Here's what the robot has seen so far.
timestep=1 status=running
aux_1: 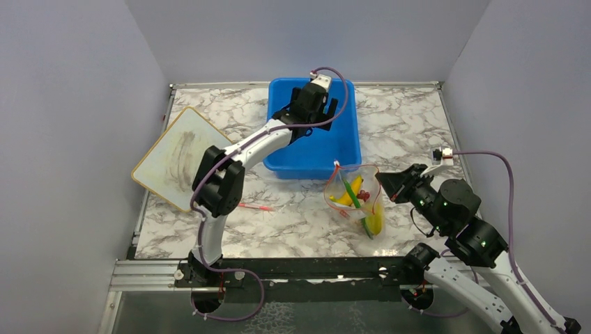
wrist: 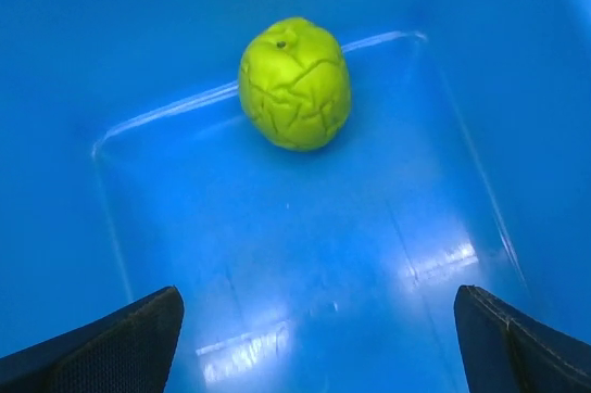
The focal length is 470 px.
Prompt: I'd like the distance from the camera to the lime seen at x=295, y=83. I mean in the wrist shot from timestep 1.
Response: 247 millimeters

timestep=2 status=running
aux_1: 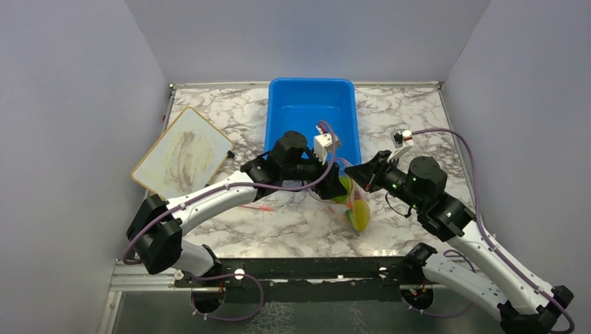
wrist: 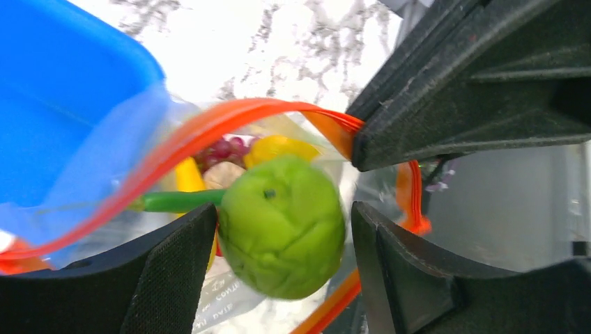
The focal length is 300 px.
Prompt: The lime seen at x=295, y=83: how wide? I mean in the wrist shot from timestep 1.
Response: 62 millimeters

